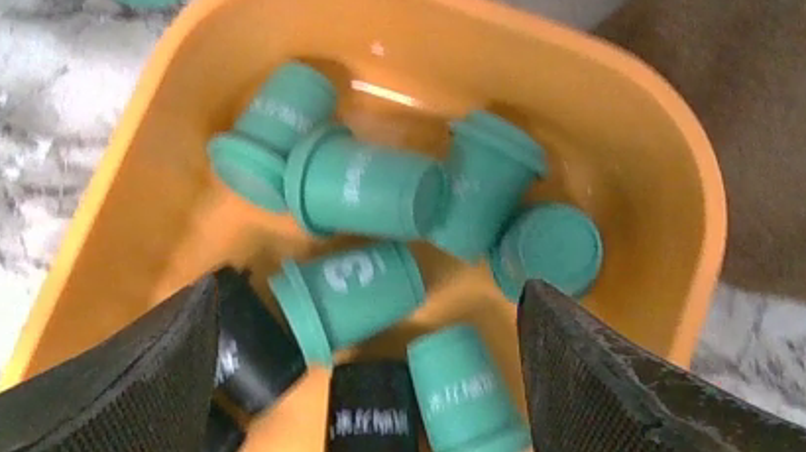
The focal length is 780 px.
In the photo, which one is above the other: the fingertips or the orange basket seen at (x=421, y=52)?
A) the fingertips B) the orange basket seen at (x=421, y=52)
B)
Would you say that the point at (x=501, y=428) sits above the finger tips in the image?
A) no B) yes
A)
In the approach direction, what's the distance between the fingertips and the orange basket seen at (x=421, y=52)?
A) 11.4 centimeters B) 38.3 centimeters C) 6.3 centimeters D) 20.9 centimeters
A)
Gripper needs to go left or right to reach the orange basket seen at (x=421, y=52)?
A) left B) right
B)
